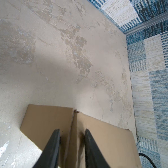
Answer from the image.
Query: Is the box at (47, 120) sitting left or right of the fingertips?
Result: left
Query: Does the TCP fall short of the box at (47, 120) after 2.6 inches along its heading? Return a boolean.
Result: false
